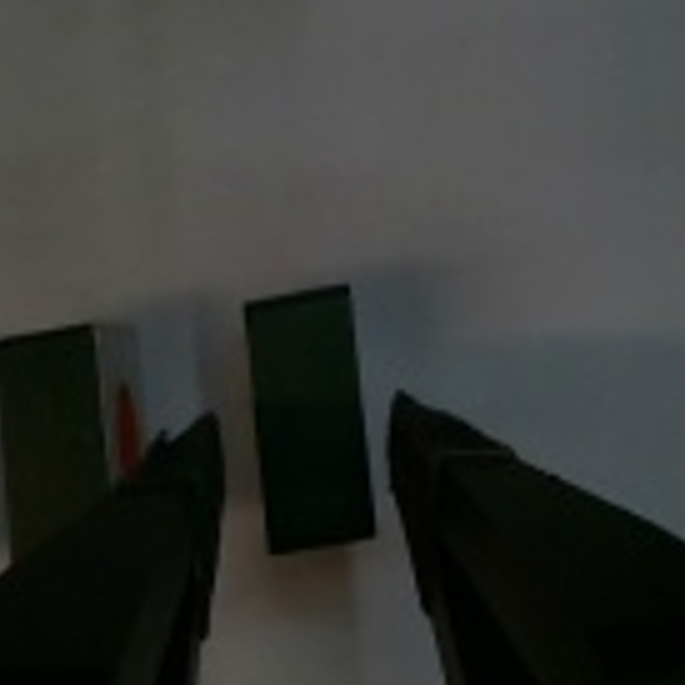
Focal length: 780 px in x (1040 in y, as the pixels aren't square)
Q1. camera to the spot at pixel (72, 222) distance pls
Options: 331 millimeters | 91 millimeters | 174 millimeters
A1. 174 millimeters

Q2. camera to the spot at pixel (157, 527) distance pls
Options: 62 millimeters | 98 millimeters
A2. 98 millimeters

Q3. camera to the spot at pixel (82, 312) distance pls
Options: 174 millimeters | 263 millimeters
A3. 174 millimeters

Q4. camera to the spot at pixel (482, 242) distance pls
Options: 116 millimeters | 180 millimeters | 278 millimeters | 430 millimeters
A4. 180 millimeters

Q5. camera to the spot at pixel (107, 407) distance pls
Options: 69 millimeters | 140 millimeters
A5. 140 millimeters

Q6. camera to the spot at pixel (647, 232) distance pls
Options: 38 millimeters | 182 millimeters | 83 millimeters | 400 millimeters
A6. 182 millimeters

